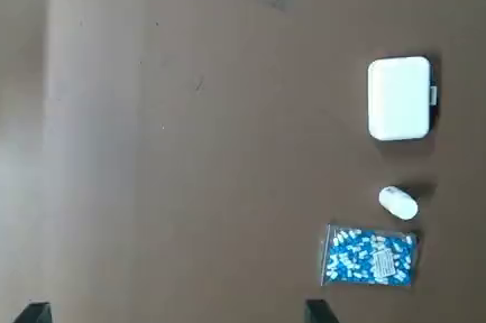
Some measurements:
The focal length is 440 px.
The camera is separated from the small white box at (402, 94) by 22.3 inches.
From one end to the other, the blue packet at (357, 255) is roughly 5.4 inches.
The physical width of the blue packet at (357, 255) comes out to 3.2 inches.
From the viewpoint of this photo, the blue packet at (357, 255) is 25.0 inches away.
